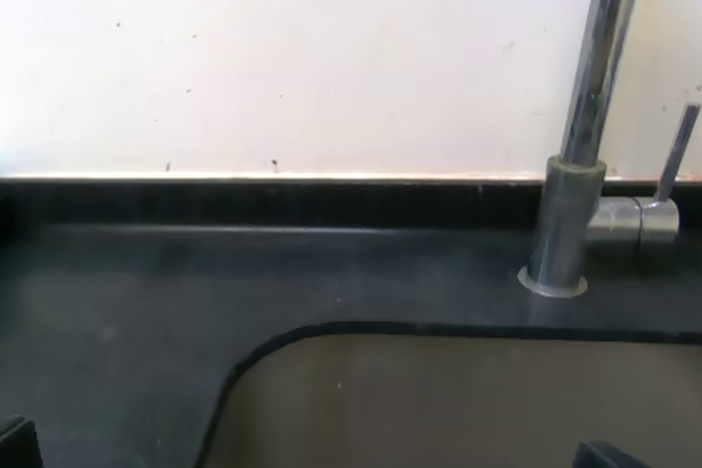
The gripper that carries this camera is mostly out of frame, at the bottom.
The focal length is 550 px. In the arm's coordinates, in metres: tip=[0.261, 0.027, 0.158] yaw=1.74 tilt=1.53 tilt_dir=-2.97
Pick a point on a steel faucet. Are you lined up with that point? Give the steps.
Steel faucet: pixel (581, 129)
Spot straight below the gripper: below the image
Gap right in the image: about 0.173 m
Gap up in the image: about 0.284 m
Image right, in the arm's axes = (cos(yaw), sin(yaw)) = (cos(1.74), sin(1.74)) = (-0.168, 0.986)
Image up, in the arm's axes = (-sin(yaw), cos(yaw)) = (-0.986, -0.168)
Move = gap right * image right + gap up * image up = 0.173 * (-0.168, 0.986) + 0.284 * (-0.986, -0.168) = (-0.309, 0.123) m
New position = tip + move = (0.261, 0.027) + (-0.309, 0.123) = (-0.048, 0.150) m
Length of the move = sqrt((-0.309)^2 + 0.123^2) = 0.333 m
Lined up (within 0.02 m)? 0.333 >= 0.02, so no
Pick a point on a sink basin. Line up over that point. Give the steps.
Sink basin: pixel (473, 445)
Spot straight below the gripper: below the image
Gap right in the image: about 0.102 m
Gap up in the image: about 0.212 m
Image right, in the arm's axes = (cos(yaw), sin(yaw)) = (cos(1.74), sin(1.74)) = (-0.168, 0.986)
Image up, in the arm's axes = (-sin(yaw), cos(yaw)) = (-0.986, -0.168)
Move = gap right * image right + gap up * image up = 0.102 * (-0.168, 0.986) + 0.212 * (-0.986, -0.168) = (-0.226, 0.065) m
New position = tip + move = (0.261, 0.027) + (-0.226, 0.065) = (0.035, 0.092) m
Length of the move = sqrt((-0.226)^2 + 0.065^2) = 0.235 m
Lined up before the move (within 0.02 m)? 0.235 >= 0.02, so no
